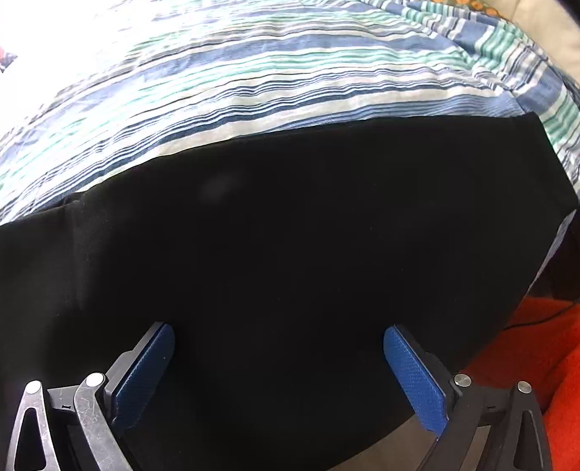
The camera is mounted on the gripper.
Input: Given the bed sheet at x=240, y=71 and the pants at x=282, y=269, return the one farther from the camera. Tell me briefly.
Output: My answer is the bed sheet.
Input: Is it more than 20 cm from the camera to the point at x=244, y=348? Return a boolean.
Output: false
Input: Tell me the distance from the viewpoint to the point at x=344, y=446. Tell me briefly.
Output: Estimated at 8.8 cm.
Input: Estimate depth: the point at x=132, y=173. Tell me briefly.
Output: I'd say 12.6 cm.
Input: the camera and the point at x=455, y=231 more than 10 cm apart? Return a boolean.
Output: true
